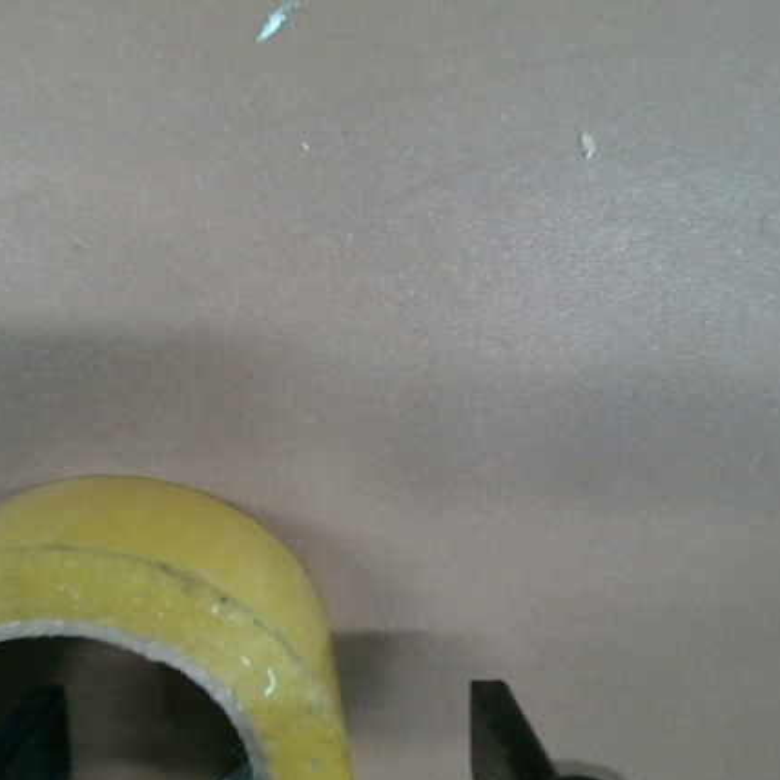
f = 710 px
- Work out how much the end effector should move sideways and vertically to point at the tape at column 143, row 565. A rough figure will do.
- 2 cm to the left, 4 cm up.
